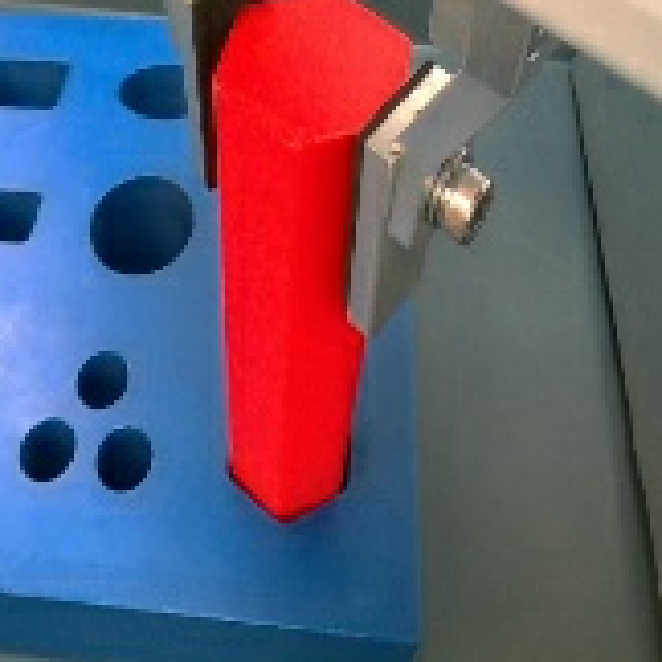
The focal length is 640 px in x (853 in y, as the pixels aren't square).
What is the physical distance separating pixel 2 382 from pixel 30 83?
0.483 ft

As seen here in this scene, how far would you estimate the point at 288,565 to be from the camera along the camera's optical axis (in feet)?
0.637

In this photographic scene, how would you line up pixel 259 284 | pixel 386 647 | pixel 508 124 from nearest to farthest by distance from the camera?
pixel 259 284 → pixel 386 647 → pixel 508 124

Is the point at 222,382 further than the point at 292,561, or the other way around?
the point at 222,382

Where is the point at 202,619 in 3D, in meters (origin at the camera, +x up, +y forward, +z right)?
(-0.064, 0.185, -0.038)

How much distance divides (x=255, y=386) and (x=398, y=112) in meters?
0.067

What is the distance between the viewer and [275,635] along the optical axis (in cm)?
19.0

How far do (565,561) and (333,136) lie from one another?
0.634ft

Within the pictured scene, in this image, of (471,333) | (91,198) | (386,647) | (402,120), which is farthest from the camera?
(471,333)

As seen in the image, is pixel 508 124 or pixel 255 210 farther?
pixel 508 124

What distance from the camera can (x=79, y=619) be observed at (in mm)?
192

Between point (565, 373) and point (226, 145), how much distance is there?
0.220 m

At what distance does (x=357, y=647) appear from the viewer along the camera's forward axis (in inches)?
7.55

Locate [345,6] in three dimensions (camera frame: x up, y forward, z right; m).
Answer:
(0.051, 0.135, 0.003)

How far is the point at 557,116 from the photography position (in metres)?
0.389

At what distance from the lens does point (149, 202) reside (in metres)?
0.277

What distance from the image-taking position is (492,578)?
250 millimetres

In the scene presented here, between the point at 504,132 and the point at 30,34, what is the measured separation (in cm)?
26.2

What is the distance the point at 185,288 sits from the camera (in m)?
0.242

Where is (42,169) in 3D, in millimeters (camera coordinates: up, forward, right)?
(53, 268, -126)

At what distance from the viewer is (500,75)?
10.5 centimetres

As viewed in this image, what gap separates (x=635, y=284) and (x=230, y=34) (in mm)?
243

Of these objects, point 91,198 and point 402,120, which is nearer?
point 402,120
